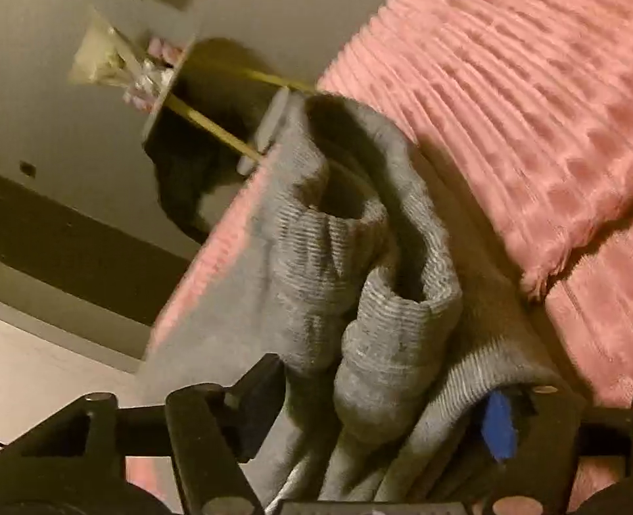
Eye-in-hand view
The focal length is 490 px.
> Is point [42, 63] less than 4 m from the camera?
Yes.
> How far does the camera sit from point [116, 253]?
Roughly 2.80 m from the viewpoint.
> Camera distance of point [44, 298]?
Around 2.98 m.
